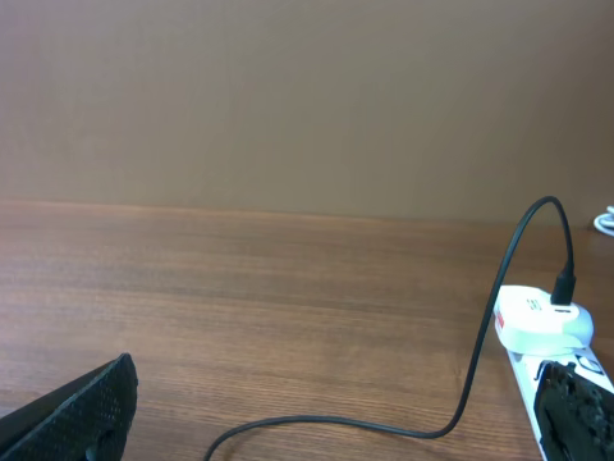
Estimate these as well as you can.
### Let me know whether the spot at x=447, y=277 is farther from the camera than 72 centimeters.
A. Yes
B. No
B

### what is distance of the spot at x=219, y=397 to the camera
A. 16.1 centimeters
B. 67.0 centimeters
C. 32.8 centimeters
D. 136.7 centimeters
C

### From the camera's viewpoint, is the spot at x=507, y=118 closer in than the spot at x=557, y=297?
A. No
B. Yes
A

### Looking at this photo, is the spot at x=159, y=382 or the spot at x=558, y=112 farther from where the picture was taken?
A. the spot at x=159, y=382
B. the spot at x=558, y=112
B

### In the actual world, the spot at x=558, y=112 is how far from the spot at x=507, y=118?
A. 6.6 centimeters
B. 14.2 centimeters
A

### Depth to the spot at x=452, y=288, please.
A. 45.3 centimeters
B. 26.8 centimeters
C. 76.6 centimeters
A

